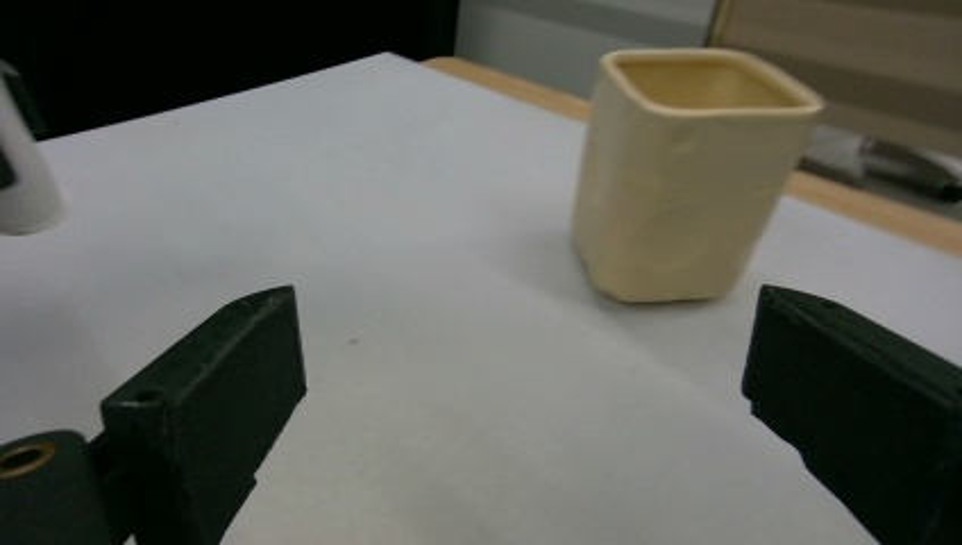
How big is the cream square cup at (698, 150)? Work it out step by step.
Physical size ~ 13.0 cm
Endpoints: (673, 300), (716, 50)
Size in the image = sqrt((716 - 673)**2 + (300 - 50)**2) = 254 px
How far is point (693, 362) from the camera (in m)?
0.236
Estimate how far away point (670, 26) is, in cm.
128.6
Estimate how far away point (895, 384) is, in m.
0.065
